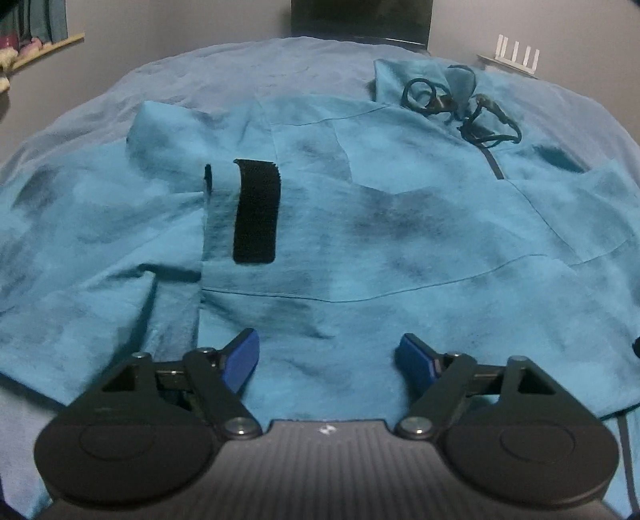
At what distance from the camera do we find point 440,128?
1.082 ft

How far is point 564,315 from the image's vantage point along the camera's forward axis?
6.35 inches

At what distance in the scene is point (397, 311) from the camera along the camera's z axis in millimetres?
161

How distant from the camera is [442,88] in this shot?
35.5 centimetres

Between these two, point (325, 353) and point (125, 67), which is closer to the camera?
point (325, 353)

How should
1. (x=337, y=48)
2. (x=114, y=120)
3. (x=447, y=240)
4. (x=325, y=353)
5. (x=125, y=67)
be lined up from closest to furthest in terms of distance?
(x=325, y=353) < (x=447, y=240) < (x=114, y=120) < (x=337, y=48) < (x=125, y=67)

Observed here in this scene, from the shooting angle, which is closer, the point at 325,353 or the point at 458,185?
the point at 325,353

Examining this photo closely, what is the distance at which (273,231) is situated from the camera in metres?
0.169

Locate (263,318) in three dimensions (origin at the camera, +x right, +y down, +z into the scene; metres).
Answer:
(-0.029, 0.023, 0.149)

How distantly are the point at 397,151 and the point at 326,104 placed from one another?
0.102 metres

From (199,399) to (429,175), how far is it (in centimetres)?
25.4

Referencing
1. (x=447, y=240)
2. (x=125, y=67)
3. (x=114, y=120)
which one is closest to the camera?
(x=447, y=240)

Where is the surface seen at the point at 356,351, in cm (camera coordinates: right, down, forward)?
(1.7, 3.9, 14.2)

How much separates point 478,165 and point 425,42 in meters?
1.828

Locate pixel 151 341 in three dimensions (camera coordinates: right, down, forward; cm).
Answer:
(-8.7, 3.6, 13.5)

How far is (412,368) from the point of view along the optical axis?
5.02 inches

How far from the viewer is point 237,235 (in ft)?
0.532

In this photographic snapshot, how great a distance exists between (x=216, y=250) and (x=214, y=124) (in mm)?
185

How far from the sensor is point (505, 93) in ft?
1.223

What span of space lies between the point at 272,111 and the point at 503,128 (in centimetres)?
31.8

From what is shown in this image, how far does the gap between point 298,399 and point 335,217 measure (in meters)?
0.112

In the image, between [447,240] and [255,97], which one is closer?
[447,240]

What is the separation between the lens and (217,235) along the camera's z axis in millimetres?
159
